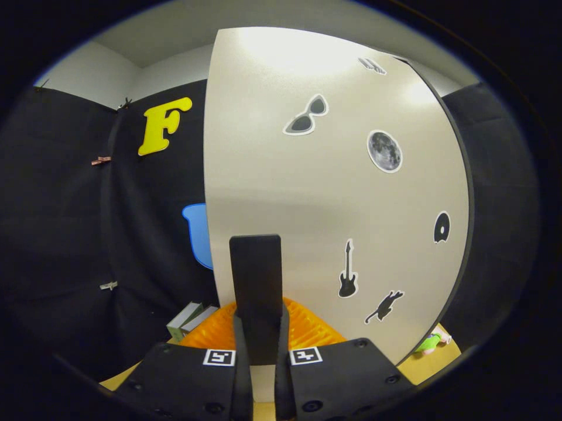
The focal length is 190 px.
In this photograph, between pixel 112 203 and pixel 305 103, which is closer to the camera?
pixel 305 103

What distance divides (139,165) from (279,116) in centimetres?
99.6

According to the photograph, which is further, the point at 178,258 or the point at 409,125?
the point at 178,258

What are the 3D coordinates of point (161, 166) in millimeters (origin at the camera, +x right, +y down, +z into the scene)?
(-564, -252, 769)

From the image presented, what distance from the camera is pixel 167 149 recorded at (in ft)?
2.512

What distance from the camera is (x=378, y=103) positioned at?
0.525 feet

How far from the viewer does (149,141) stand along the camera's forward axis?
78.7 centimetres

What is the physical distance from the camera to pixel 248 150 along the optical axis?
0.500ft

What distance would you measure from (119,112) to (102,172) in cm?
56.9

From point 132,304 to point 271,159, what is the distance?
1.241 metres

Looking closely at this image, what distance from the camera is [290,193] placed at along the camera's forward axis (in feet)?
0.510

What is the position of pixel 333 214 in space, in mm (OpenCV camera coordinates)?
(45, 3, 160)

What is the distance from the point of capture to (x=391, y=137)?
16.3cm

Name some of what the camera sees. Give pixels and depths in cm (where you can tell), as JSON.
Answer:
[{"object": "white cabinet door", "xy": [328, 193], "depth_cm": 15.9}, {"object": "wooden tabletop", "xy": [427, 365]}]

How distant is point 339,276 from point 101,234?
1342 mm

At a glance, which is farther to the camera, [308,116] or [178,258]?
[178,258]

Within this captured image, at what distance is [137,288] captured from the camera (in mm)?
751

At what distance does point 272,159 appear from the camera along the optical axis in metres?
0.155
